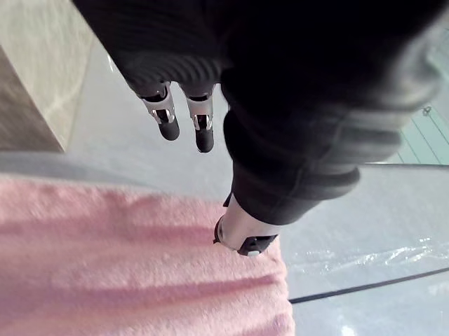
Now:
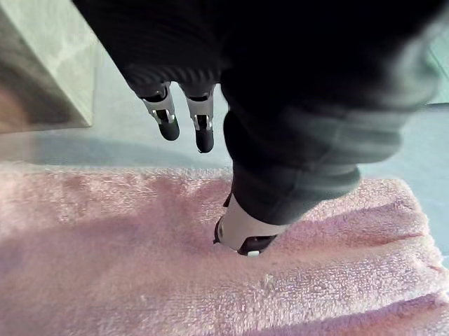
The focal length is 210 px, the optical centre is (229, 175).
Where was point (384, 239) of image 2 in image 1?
hidden
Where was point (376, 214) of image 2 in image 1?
hidden
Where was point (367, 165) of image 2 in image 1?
hidden
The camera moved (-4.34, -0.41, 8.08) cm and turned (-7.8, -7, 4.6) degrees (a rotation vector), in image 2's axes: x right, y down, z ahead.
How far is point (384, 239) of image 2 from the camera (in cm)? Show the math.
In image 1: hidden, so can't triangulate
Estimated depth ≈ 16.6 cm
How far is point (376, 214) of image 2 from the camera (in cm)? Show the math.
In image 1: hidden, so can't triangulate
Estimated depth ≈ 17.4 cm
